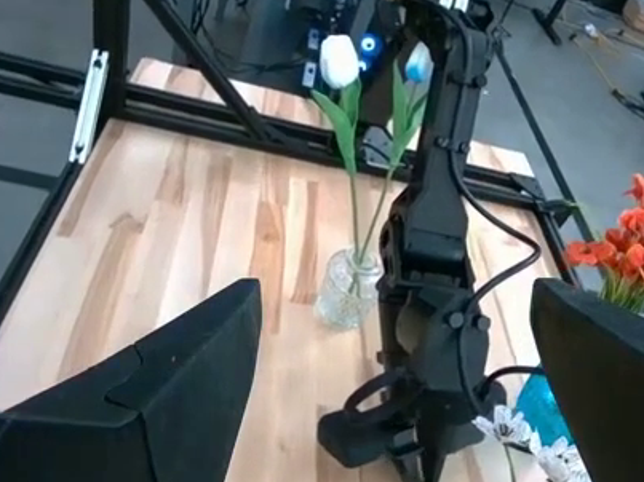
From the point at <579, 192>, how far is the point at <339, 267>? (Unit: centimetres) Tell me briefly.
Roughly 248 cm.

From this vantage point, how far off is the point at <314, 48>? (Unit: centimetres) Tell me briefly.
231 cm or so.

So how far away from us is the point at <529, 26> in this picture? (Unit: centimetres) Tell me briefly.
Close to 434 cm.

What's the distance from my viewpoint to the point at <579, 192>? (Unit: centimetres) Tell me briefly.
Looks like 266 cm.

